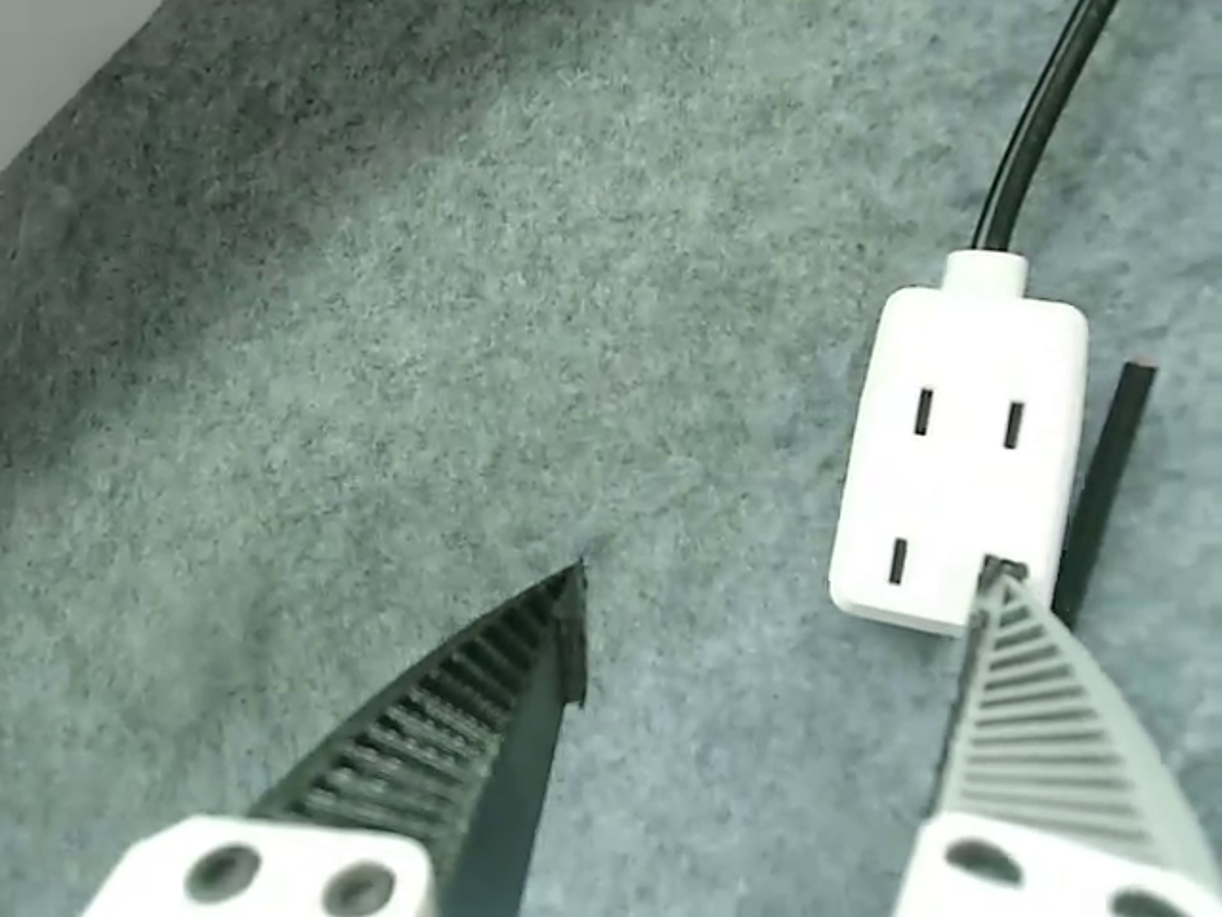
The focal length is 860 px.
- What is the true length of the outlet block, not its size in pixels?
A) 27mm
B) 18mm
C) 59mm
D) 40mm
- C
- Let me know the depth of the outlet block.
A) 265mm
B) 123mm
C) 573mm
- B
